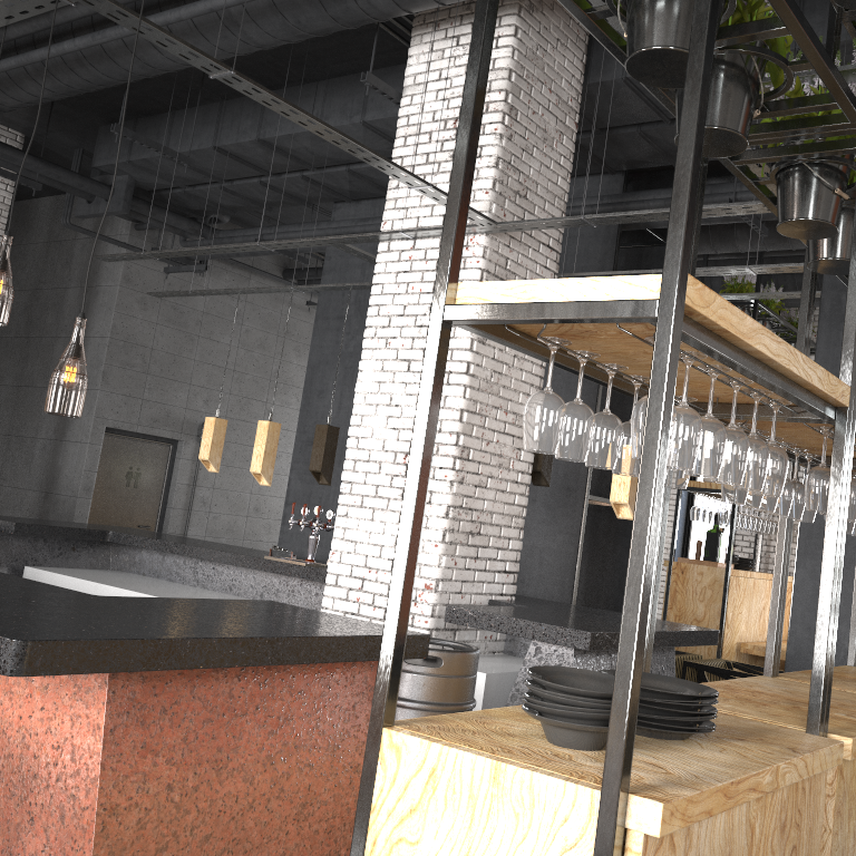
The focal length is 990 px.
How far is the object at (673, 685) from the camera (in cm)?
249.7
